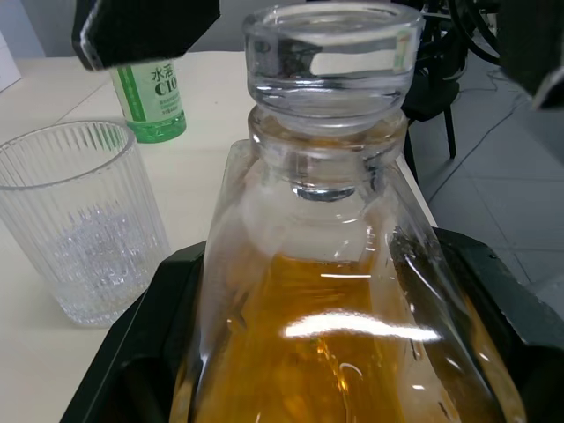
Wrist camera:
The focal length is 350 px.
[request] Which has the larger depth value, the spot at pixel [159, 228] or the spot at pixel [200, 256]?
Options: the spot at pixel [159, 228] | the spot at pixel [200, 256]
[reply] the spot at pixel [159, 228]
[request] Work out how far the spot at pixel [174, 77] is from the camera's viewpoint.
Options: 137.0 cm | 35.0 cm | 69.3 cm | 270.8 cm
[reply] 35.0 cm
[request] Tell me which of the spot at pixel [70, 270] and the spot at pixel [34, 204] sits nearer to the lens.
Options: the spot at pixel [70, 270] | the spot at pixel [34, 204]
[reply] the spot at pixel [34, 204]
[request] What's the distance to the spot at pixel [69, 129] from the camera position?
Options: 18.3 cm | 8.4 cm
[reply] 18.3 cm
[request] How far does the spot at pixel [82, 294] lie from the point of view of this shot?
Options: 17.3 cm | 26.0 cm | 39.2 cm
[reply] 17.3 cm
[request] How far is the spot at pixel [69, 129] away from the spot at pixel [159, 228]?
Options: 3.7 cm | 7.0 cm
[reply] 7.0 cm
